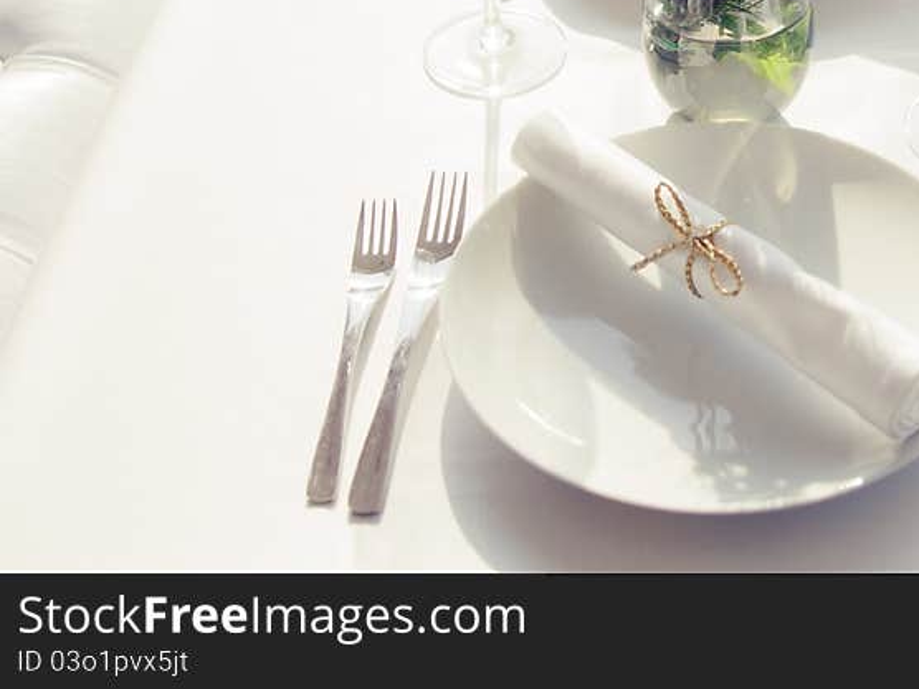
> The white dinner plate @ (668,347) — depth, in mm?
1127 millimetres
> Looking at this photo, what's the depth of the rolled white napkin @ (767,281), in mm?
1096 millimetres
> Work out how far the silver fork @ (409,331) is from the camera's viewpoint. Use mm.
1140 millimetres
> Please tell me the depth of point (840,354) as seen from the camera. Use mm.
1065 millimetres
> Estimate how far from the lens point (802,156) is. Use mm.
1207 millimetres
